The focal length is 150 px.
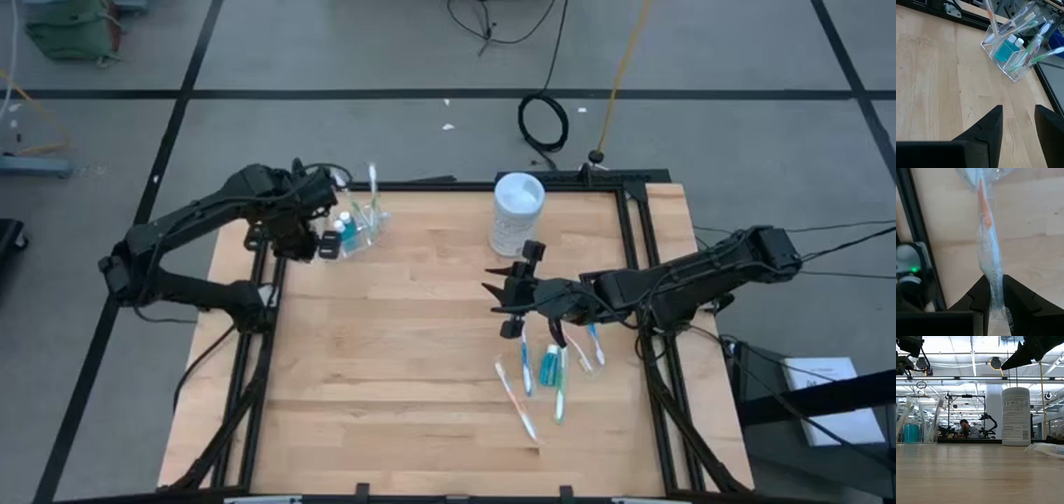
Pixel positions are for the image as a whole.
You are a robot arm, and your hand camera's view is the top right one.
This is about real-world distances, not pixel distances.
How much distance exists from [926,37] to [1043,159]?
0.441 meters

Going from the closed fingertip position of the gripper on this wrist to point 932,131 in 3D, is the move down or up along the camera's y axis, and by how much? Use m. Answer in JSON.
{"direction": "down", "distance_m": 0.069}

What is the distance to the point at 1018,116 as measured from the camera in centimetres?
39.0

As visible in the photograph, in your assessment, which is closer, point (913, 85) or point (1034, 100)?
point (913, 85)

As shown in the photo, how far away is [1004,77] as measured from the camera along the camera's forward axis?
1.531 feet

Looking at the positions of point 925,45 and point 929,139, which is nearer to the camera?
point 929,139

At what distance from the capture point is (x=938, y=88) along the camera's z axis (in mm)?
356

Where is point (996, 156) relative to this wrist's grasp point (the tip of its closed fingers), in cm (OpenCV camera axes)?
(-1.9, 1.9, -2.7)

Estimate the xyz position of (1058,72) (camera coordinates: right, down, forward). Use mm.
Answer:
(1358, -207, 2440)

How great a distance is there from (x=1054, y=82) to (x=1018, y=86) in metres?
1.992

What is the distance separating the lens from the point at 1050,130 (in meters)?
0.074

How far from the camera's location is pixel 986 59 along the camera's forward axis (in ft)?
1.609

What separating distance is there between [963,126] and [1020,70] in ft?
0.796

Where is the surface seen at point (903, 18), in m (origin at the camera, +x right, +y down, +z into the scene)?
(-0.212, -0.184, 0.462)

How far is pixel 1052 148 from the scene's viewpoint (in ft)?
0.234

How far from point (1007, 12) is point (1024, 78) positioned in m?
3.062

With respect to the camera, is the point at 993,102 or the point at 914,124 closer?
the point at 914,124

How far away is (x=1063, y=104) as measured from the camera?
6.247ft

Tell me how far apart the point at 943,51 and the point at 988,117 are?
385mm

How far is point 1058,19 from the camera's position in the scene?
8.522 feet

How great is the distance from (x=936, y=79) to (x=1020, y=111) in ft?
0.747

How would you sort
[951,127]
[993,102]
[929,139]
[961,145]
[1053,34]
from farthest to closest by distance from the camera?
[1053,34], [993,102], [951,127], [929,139], [961,145]

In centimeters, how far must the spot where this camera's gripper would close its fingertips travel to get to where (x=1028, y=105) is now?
34.5

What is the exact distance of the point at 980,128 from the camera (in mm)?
70

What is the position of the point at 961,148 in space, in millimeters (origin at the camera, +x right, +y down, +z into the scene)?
(-4, 15, 36)

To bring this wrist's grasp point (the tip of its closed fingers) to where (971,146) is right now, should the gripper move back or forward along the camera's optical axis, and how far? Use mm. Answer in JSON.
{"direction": "back", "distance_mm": 67}

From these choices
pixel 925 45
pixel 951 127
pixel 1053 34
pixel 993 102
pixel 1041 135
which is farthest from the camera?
pixel 1053 34
